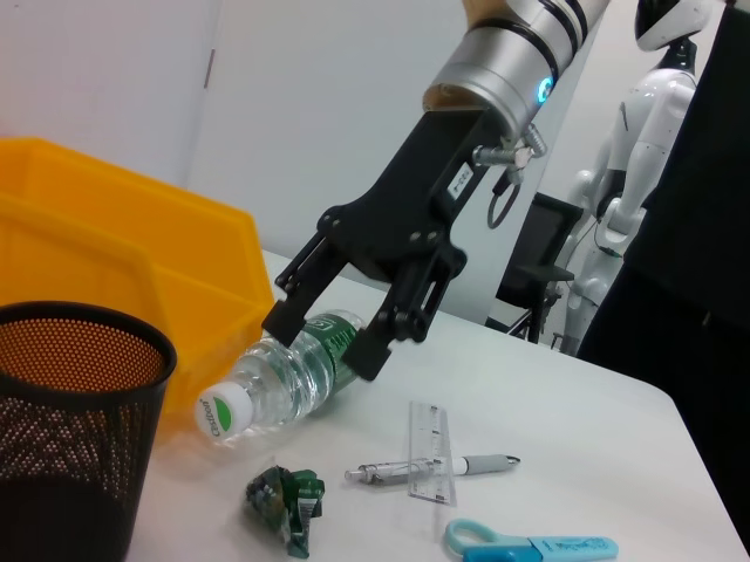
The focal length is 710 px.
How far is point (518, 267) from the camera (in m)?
1.758
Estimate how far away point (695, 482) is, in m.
0.588
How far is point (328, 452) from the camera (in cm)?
47.0
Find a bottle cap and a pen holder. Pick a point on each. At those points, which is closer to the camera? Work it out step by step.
Bottle cap: at (225, 404), depth ≈ 41.3 cm
Pen holder: at (87, 369), depth ≈ 34.2 cm
Depths: 34.2 < 41.3
Closer to the camera: pen holder
